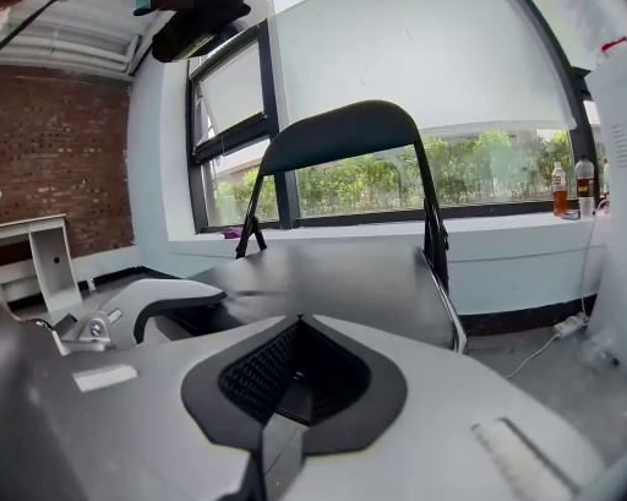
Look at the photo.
What's the extra depth of the point at (140, 180) beyond the point at (232, 255)? -> 15.4 inches.
Okay, the backrest located at (343, 125) versus the point at (179, 226): which one's closer to the camera? -> The backrest located at (343, 125).
please estimate depth for the point at (316, 101) -> 32.2 inches.
Need depth of the point at (284, 197) from the camera. -> 37.1 inches.
